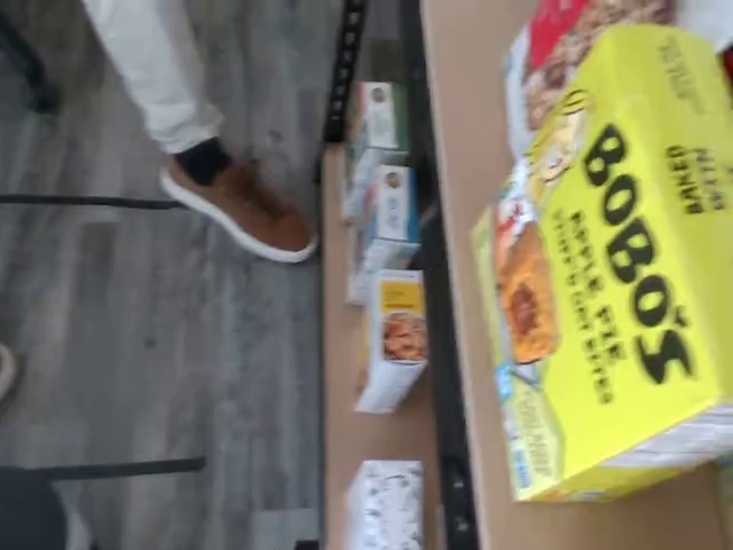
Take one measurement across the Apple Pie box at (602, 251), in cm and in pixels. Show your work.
True size ≈ 20.3 cm
Edges: (602, 36), (602, 500)
Size in the image = 500 − 36 = 464 px
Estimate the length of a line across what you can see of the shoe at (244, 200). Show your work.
True size ≈ 10.6 cm
Edges: (224, 230), (259, 180)
Size in the image = √((259 − 224)² + (230 − 180)²) = 61 px
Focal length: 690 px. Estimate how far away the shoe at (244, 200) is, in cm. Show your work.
Depth = focal length × true size ÷ size in the image = 690 × 10.6 ÷ 61 = 119.9 cm
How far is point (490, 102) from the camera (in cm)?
45.9
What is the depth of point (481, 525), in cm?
32.8
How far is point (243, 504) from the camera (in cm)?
100.1
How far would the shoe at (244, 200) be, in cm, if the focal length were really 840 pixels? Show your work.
Depth = focal length × true size ÷ size in the image = 840 × 10.6 ÷ 61 = 146.0 cm
